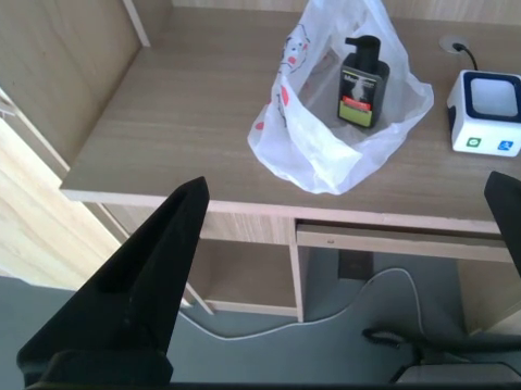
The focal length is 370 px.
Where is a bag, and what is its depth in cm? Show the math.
Location: (301, 141)
Edge pixels: (281, 60), (407, 135)
Apparent span = √((407 − 281)² + (135 − 60)²) = 147 px
Physical span ≈ 18.6 cm
Distance from the camera = focal length × physical span / apparent span = 370 × 18.6 / 147 = 46.8 cm
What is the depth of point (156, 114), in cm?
56.5
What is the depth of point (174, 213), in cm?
10.4
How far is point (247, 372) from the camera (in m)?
1.003
